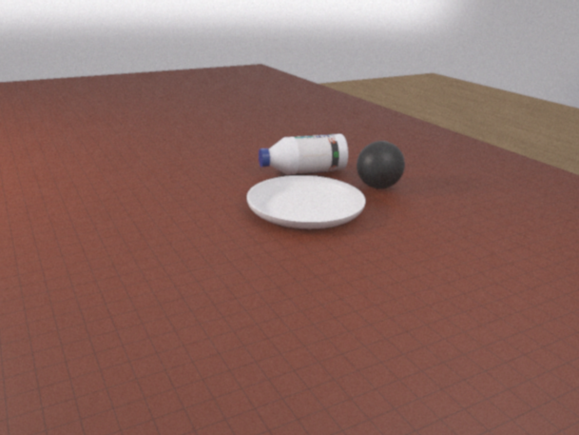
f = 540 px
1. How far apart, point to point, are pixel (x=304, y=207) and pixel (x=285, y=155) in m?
About 0.127 m.
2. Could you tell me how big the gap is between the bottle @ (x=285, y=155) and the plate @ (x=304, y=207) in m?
About 0.034 m.
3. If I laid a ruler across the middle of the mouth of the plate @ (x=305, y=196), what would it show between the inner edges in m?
About 0.163 m.
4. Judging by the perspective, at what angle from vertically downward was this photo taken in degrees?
About 65 degrees.
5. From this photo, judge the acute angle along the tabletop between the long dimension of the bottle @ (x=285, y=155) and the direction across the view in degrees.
About 16 degrees.
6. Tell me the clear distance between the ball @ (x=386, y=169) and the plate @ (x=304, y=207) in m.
About 0.031 m.
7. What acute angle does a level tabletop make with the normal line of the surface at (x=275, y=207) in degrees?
About 90 degrees.
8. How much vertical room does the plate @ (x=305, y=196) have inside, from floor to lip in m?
About 0.017 m.
